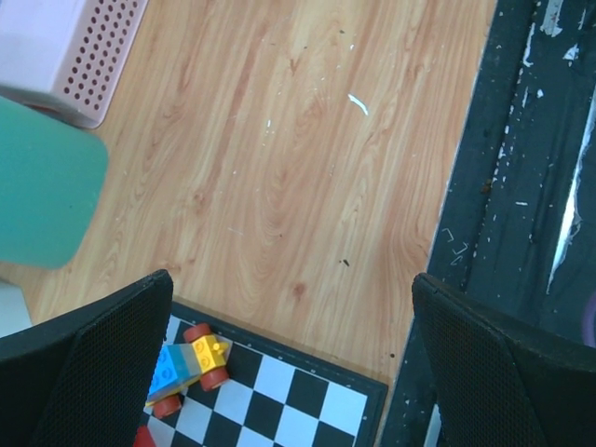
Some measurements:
The camera sees the spot at (x=447, y=47) at a depth of 41.0 centimetres.
The camera sees the spot at (x=105, y=284) at a depth of 51.5 centimetres.
The range from the camera to the spot at (x=115, y=82) is 58.6 centimetres.
The 3D distance between the spot at (x=105, y=284) and the spot at (x=447, y=47) comes to 48.9 centimetres.
